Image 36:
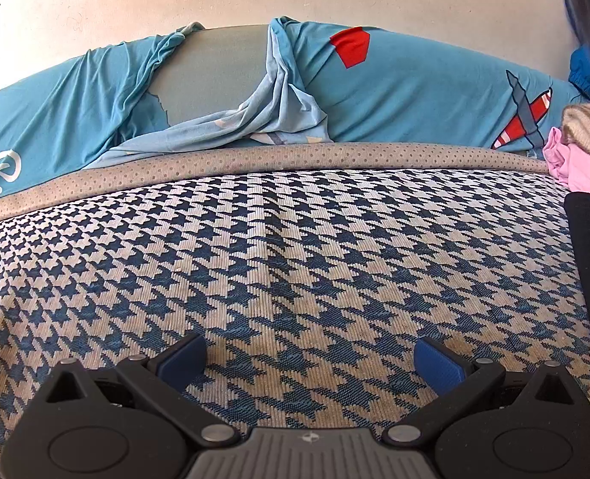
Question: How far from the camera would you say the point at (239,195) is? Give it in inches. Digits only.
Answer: 10.6

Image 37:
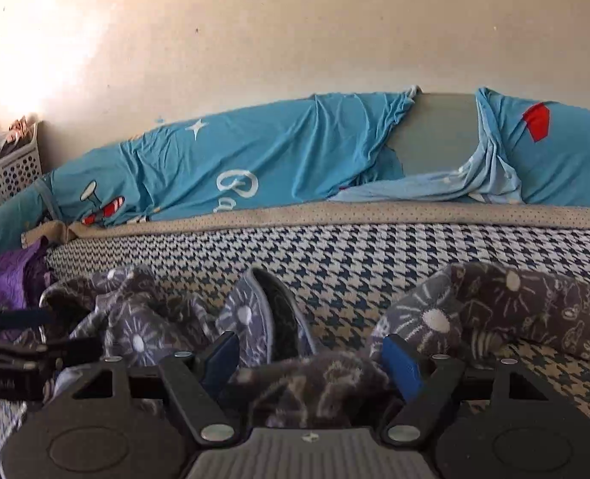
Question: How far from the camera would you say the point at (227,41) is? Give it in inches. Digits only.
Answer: 19.2

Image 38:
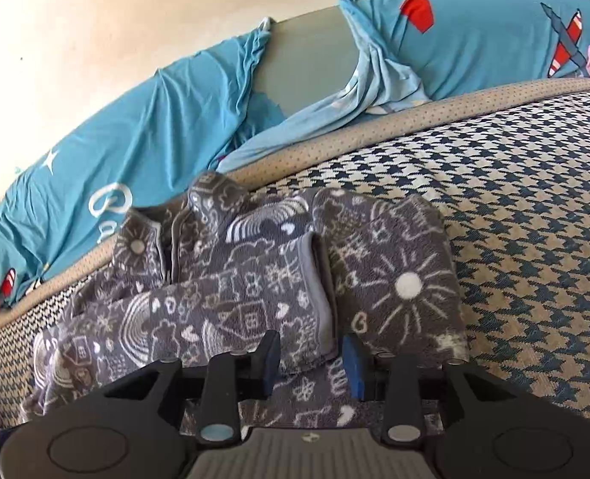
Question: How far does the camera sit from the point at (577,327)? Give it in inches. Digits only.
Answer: 5.4

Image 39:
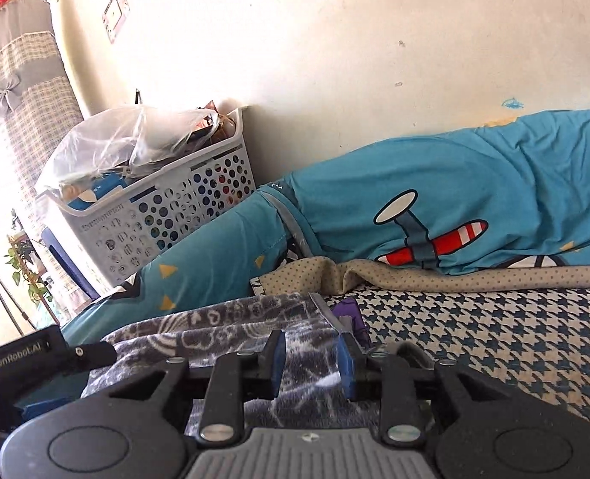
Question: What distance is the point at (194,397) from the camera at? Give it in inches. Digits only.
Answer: 3.3

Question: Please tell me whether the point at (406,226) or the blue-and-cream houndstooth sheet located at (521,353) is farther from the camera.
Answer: point at (406,226)

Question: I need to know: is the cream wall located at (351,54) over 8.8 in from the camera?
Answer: Yes

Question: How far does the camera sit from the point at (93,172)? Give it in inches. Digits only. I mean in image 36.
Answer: 11.9

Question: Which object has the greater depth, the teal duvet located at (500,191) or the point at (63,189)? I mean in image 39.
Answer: point at (63,189)

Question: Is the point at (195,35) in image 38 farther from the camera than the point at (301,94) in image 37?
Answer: No

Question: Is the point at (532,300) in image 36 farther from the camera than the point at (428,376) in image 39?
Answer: Yes

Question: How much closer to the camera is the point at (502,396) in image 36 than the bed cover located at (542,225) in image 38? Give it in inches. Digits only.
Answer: 4.9

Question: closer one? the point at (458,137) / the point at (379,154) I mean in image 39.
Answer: point at (458,137)

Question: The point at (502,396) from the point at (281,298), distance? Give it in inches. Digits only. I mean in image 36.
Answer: 4.9

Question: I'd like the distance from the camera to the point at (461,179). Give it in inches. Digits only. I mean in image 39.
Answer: 13.6

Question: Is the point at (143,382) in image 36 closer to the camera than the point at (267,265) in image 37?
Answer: Yes

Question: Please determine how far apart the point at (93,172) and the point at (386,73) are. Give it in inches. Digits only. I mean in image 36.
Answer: 14.3

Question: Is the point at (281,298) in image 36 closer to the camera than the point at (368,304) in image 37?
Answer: Yes

